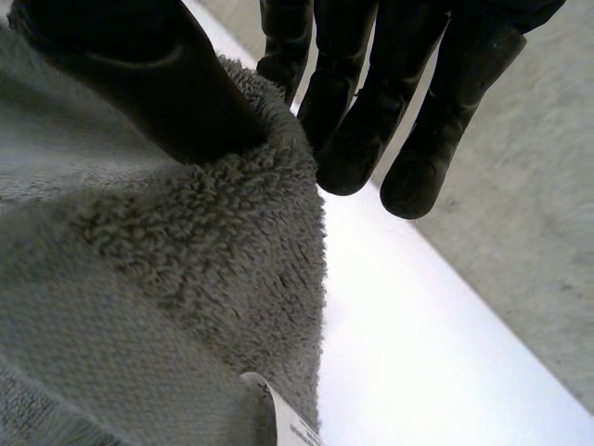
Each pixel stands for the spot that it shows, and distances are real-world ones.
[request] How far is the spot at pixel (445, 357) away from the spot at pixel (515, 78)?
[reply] My estimate is 40.8 cm.
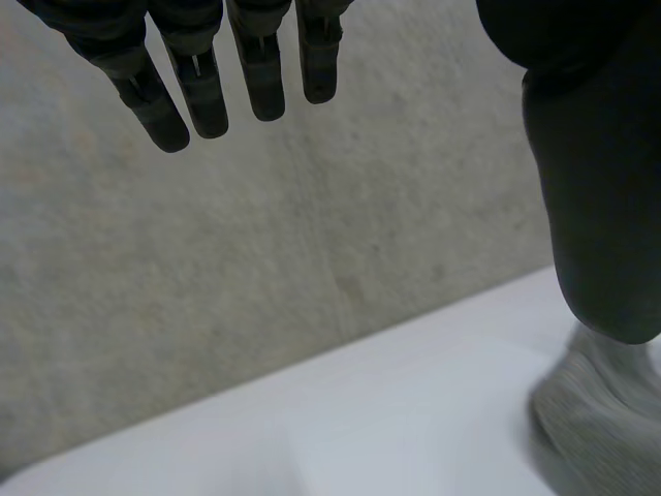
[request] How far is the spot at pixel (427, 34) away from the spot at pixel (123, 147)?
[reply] My estimate is 54.9 cm.
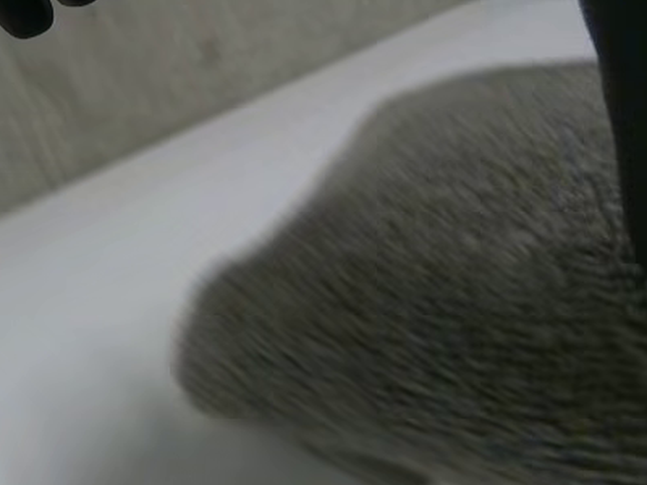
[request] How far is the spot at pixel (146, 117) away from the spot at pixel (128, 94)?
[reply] My estimate is 3.1 cm.
